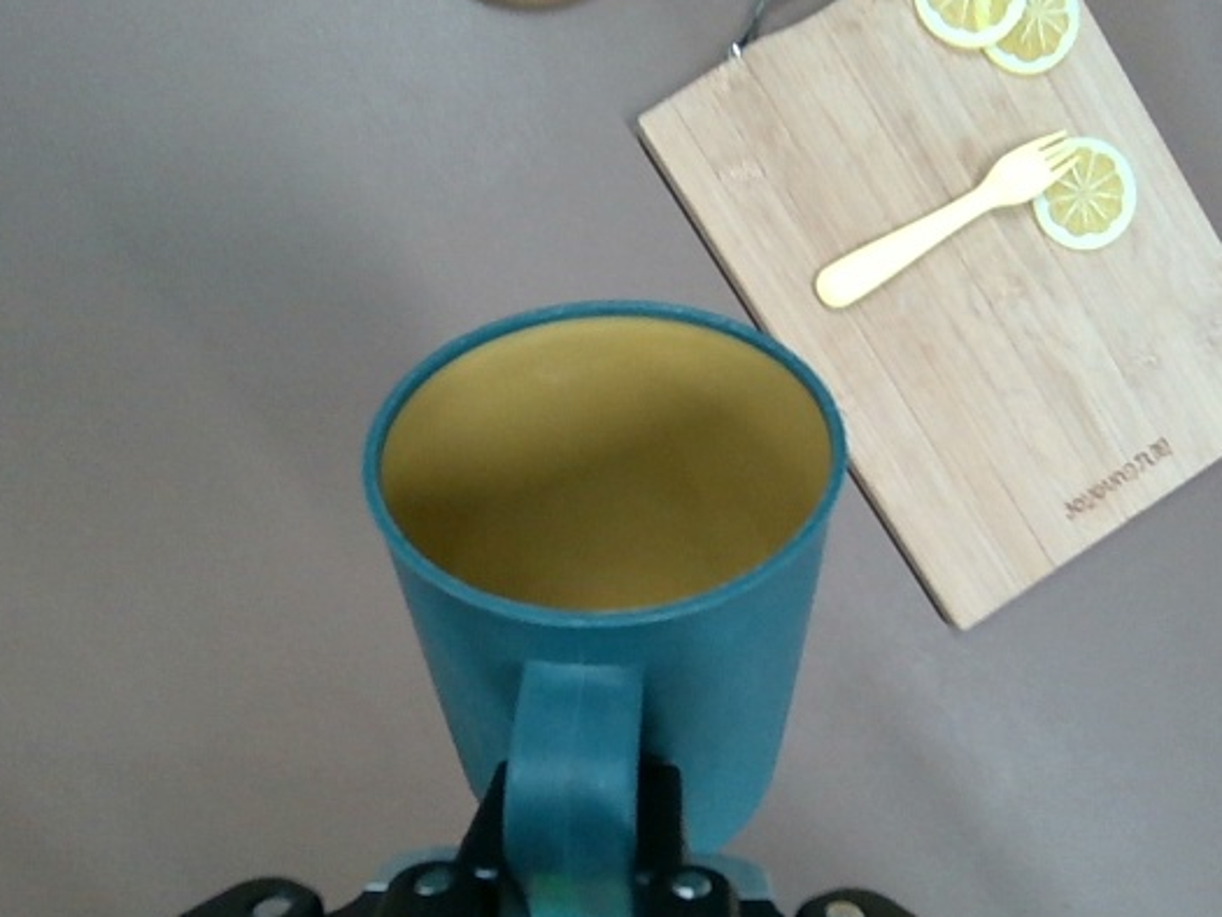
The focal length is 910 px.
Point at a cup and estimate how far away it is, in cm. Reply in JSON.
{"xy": [606, 478], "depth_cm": 20.5}
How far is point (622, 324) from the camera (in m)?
0.181
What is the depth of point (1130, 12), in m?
0.486
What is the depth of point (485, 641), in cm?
13.5
